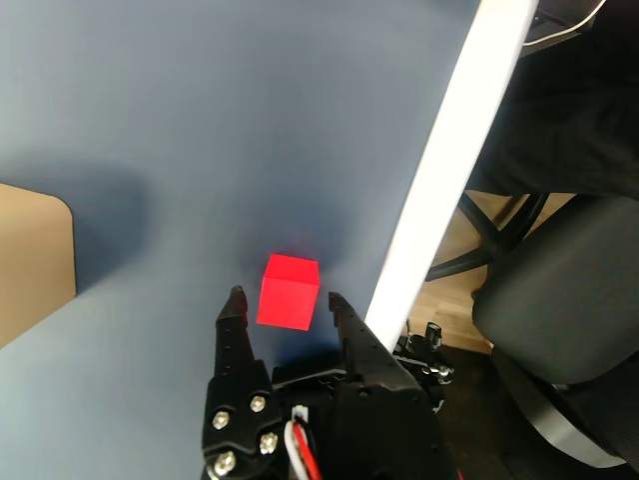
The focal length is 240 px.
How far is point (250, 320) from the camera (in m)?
0.183
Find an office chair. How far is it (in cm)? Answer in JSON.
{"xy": [558, 330], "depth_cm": 38.9}
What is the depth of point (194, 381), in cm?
18.9
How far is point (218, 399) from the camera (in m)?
0.079
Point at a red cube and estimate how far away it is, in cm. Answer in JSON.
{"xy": [288, 291], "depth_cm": 14.0}
